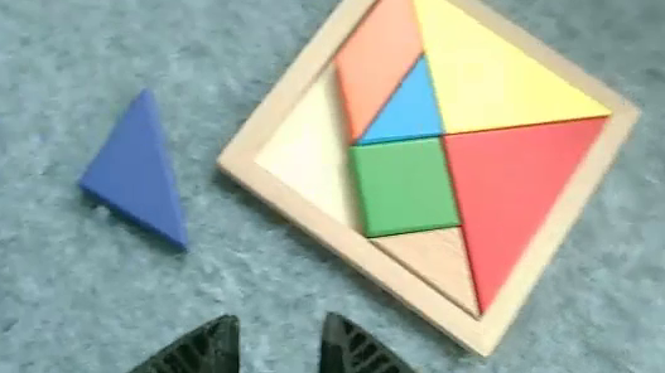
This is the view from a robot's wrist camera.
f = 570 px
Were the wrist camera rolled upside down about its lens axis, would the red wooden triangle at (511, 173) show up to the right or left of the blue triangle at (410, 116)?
left
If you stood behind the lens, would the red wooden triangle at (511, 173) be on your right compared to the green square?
yes
